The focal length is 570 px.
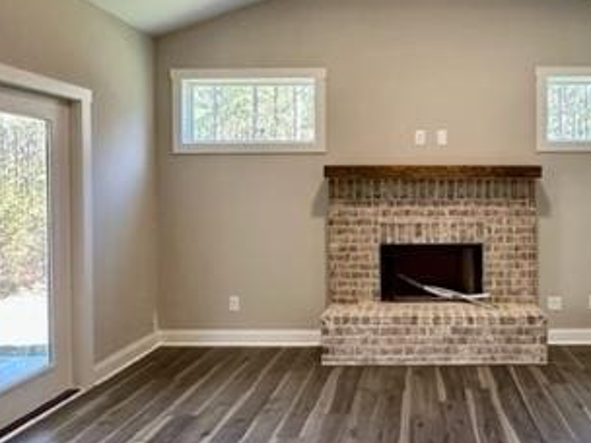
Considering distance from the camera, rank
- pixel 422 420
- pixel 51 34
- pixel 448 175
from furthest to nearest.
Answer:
pixel 448 175
pixel 51 34
pixel 422 420

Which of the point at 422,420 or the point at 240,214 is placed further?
the point at 240,214

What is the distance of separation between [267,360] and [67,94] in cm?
232

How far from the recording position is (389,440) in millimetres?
2980

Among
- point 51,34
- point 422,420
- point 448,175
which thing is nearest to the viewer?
point 422,420

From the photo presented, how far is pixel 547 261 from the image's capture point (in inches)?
176

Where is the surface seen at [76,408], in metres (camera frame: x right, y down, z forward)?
(-1.24, 1.11, 3.82)

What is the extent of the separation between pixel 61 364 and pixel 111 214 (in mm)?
1068

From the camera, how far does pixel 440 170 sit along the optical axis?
440 cm

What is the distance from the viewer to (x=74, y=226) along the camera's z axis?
4138 mm

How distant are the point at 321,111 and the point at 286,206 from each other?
2.79 feet

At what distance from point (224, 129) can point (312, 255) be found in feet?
4.31

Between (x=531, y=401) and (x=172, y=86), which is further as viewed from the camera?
(x=172, y=86)

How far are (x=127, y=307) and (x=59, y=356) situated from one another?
77 centimetres

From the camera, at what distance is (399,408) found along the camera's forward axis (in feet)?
11.1

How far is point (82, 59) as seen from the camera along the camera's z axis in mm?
4083

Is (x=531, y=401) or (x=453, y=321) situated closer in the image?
(x=531, y=401)

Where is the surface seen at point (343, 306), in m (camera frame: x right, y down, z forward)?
(0.42, 0.68, 4.67)

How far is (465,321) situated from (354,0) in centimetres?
277

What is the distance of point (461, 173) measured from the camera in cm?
439

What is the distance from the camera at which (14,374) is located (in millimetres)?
3622

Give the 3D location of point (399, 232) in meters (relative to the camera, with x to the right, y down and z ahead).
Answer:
(0.88, 0.09, 4.66)

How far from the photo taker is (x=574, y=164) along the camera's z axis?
4379mm
